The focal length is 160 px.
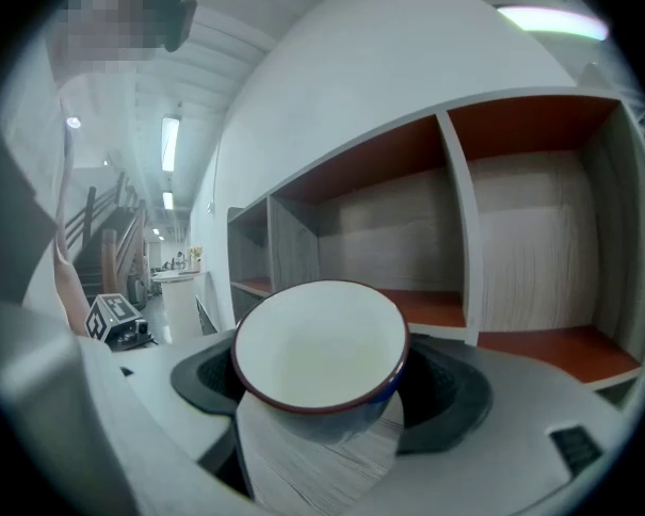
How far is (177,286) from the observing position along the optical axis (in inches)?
39.96

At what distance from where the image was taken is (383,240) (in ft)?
0.987

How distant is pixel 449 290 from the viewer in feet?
0.728

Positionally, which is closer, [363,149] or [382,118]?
[363,149]

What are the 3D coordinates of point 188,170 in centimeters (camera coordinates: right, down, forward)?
(-231.2, -149.4, 205.0)

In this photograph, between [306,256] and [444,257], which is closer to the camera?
[444,257]

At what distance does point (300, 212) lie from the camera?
36.5cm

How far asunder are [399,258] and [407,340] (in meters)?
0.246

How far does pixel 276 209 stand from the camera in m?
0.320

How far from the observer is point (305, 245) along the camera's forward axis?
374 mm

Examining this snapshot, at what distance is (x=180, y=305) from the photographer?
3.399 feet

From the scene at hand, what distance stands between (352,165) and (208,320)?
260.8 cm

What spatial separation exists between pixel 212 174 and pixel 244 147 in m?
0.982

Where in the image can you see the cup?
(319,347)

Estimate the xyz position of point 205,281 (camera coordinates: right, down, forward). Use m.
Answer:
(-1.509, 0.318, 1.791)

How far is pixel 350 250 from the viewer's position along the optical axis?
353 mm

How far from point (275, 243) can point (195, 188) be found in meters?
3.617

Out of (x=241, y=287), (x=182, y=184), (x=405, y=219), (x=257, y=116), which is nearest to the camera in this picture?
(x=405, y=219)
